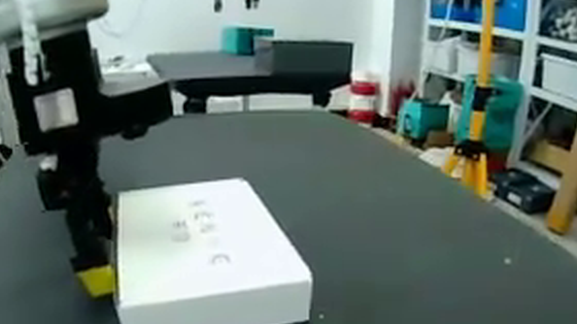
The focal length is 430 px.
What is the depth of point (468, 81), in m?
2.671
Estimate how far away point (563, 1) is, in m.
2.055
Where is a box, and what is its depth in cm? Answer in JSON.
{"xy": [209, 269], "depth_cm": 32.1}
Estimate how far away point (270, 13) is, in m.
3.309
